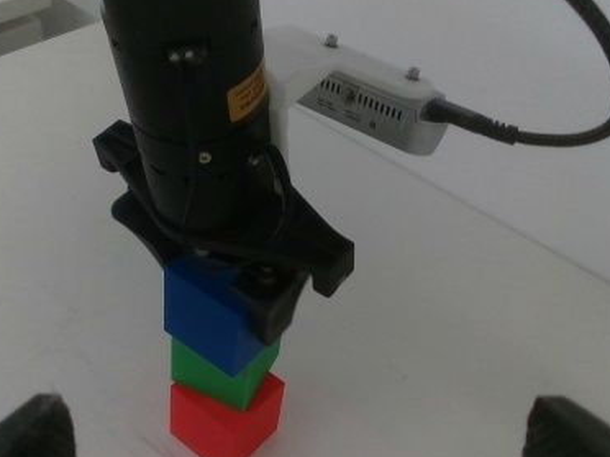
Measured from the camera, the farther of pixel (171,66) and pixel (302,323) is pixel (302,323).
Measured from the camera, the farther of pixel (246,51) and pixel (433,126) is pixel (433,126).
Measured from the camera, the farther of pixel (154,374) and pixel (177,144) is pixel (154,374).
The photo places pixel (5,315) at a depth of 52.5cm.
The straight-line distance between pixel (433,126) and pixel (171,66) is 13.2cm.
